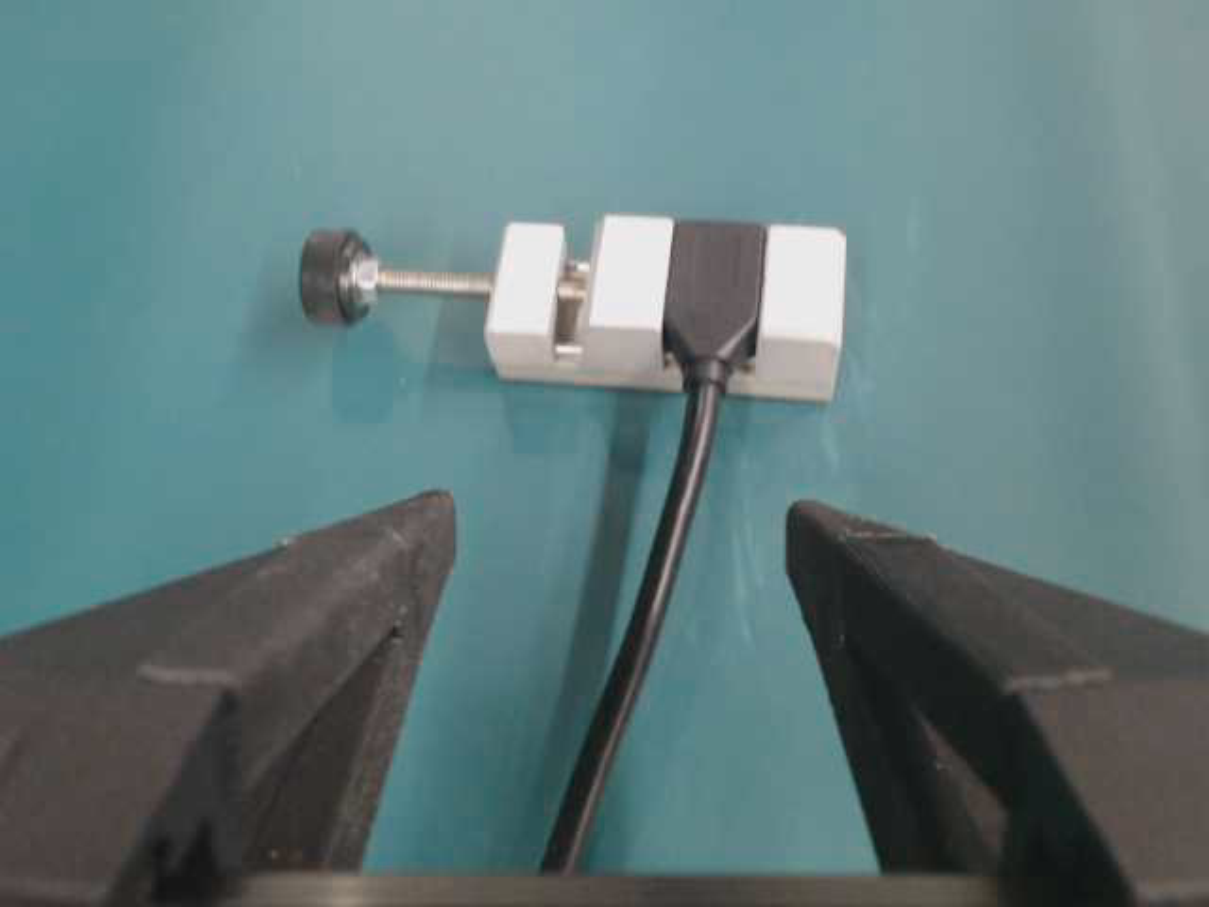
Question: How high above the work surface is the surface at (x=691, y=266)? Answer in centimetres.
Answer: 2.2

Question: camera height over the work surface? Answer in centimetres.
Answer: 20.2

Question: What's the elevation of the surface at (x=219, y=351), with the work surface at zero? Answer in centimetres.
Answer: 0.0

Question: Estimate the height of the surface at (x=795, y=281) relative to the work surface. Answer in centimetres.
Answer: 2.2

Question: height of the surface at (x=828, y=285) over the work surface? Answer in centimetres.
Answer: 2.2

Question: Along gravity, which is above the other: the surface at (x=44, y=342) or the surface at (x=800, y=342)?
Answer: surface at (x=800, y=342)

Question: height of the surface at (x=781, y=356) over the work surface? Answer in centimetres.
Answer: 1.6

